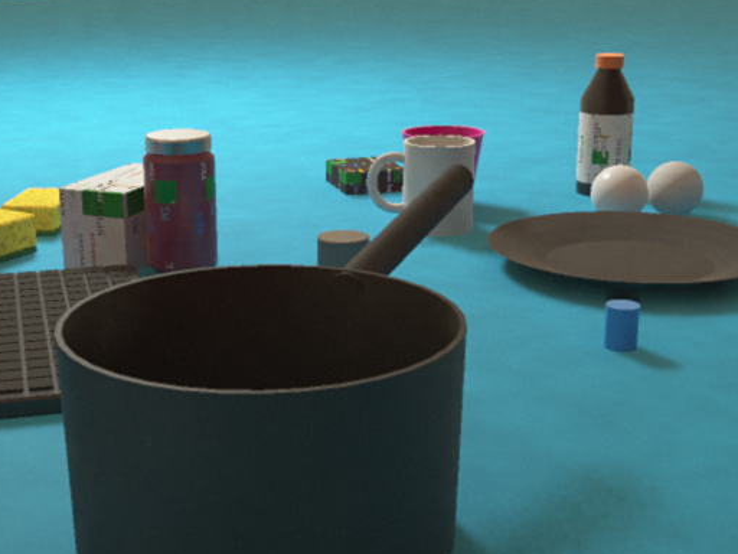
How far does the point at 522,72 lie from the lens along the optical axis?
2.51m

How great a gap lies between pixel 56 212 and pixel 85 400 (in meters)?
0.72

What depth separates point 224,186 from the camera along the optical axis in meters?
1.46

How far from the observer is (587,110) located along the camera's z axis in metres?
1.39

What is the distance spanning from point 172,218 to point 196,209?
2.3cm

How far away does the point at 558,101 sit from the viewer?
212.1cm

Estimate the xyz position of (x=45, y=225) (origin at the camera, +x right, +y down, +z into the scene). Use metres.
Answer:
(-0.324, -0.051, 1.223)

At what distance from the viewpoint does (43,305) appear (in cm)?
96.1

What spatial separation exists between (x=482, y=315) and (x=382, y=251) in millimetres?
289

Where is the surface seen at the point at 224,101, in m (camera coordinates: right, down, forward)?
(-0.251, -0.304, 2.142)

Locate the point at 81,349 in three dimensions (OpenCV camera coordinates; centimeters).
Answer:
(-14.8, 3.7, 62.8)

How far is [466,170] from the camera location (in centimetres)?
82.2

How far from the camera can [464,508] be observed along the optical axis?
0.67 meters

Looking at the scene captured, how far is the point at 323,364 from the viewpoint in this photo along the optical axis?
27.93 inches

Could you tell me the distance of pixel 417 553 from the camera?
573mm
